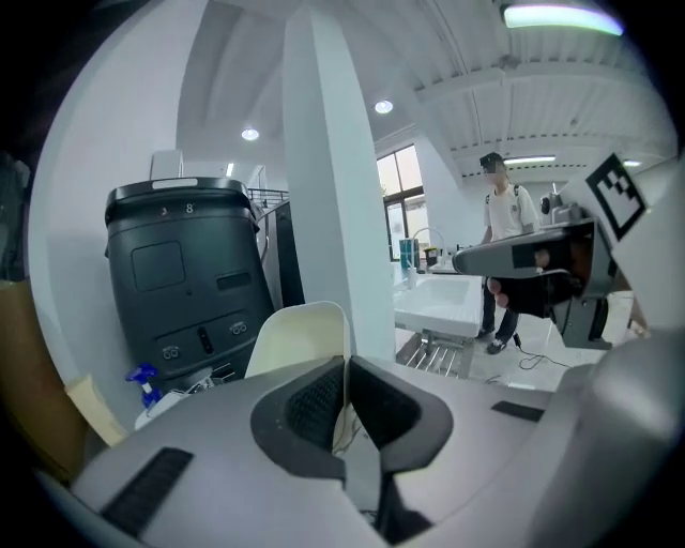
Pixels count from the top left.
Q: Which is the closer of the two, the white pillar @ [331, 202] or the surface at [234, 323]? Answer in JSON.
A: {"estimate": "white pillar @ [331, 202]"}
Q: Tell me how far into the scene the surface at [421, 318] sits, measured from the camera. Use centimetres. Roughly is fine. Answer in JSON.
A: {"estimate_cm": 52}
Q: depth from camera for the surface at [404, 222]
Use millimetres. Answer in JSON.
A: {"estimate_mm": 5190}
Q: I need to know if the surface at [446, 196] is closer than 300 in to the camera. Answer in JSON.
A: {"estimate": true}
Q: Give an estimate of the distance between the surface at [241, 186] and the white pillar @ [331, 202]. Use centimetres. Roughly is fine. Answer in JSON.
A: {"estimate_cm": 35}
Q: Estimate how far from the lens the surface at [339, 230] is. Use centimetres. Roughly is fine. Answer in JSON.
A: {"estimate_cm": 37}
